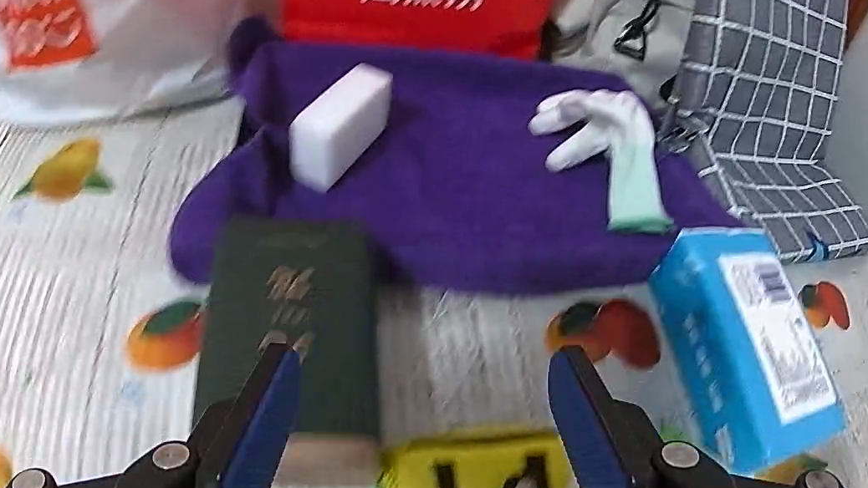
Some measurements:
> Shifting the white sponge block at (333, 131) which way, left or right in the camera view, would widen the horizontal gap between it and the white glove at (616, 120)?
Left
> If the arm must grab whichever item is horizontally nearer the right edge of the image, which does it take, the white sponge block at (333, 131) or the white glove at (616, 120)?
The white glove
